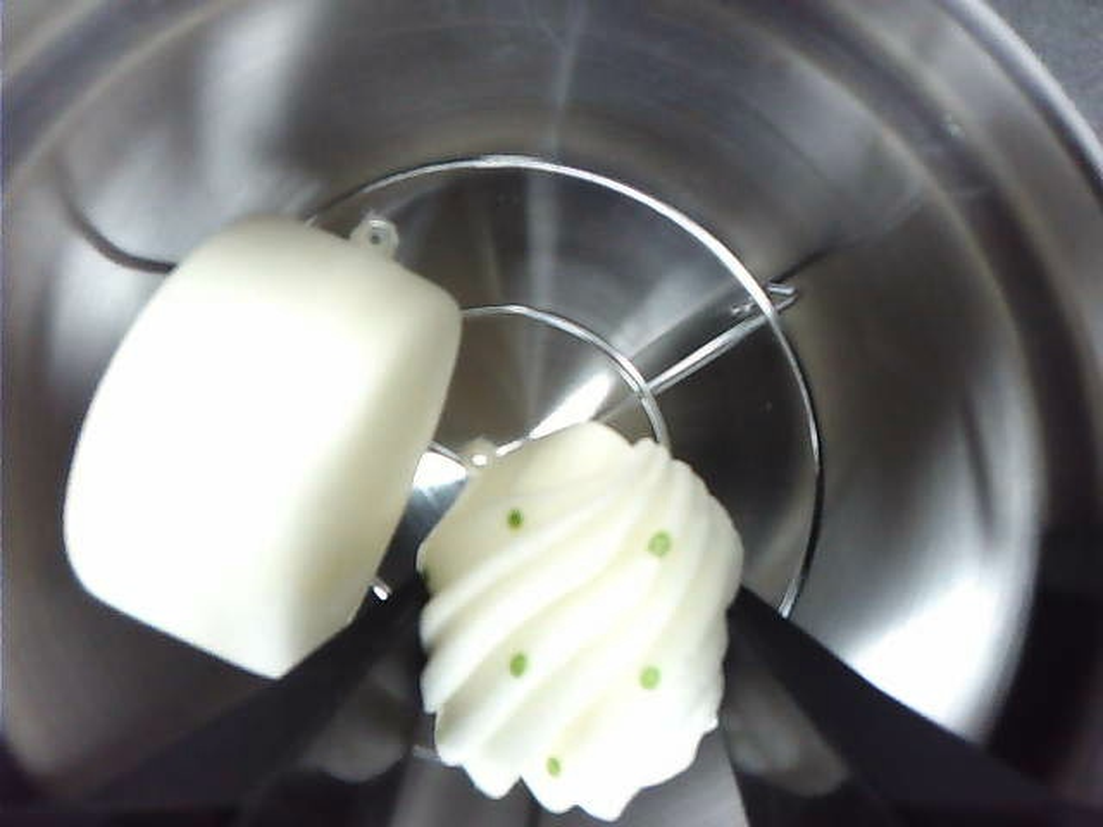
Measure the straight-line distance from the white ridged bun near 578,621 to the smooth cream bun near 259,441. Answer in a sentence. The vector from the white ridged bun near 578,621 to the smooth cream bun near 259,441 has a length of 4.9 centimetres.
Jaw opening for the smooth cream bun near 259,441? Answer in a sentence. A grasp on the smooth cream bun near 259,441 requires a jaw opening of about 4.2 centimetres.
